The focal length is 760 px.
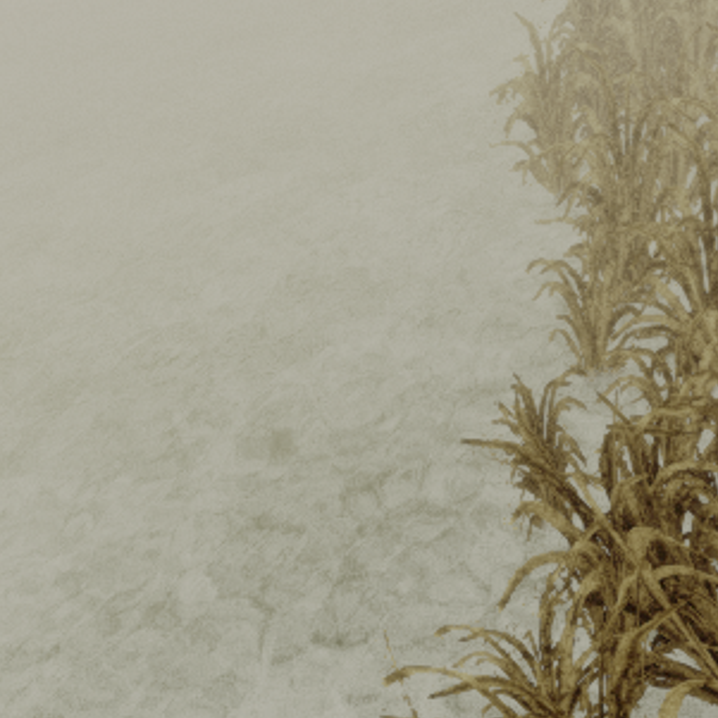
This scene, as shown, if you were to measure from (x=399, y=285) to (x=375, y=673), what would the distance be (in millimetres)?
4089

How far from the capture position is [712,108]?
16.6 ft

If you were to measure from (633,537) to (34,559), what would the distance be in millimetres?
4583

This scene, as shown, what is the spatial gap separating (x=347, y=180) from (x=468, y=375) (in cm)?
458

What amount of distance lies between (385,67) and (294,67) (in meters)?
2.44

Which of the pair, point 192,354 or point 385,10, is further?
point 385,10

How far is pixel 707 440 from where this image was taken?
5.05 metres

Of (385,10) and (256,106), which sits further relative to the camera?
(385,10)

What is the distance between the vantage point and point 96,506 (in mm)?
6004

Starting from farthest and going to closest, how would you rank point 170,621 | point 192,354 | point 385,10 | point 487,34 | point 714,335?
point 385,10 → point 487,34 → point 192,354 → point 170,621 → point 714,335

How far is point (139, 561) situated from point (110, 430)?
174cm

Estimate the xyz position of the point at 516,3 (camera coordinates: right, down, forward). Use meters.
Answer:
(2.79, -6.47, 14.20)

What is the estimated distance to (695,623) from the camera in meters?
3.36

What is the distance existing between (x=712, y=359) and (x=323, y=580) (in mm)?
2650

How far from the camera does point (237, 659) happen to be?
4573 mm

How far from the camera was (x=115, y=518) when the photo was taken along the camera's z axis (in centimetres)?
584

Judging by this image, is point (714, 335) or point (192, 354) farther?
point (192, 354)

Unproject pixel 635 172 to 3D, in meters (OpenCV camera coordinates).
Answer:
(1.91, -1.30, 5.54)

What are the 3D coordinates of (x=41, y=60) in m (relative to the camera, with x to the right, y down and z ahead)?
(-10.07, -9.41, 23.32)

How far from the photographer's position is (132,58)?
19.9 metres

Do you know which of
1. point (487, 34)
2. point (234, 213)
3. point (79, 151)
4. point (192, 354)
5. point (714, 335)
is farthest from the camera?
point (79, 151)

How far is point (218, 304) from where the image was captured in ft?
26.8

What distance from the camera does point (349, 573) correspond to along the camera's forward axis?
4888 millimetres
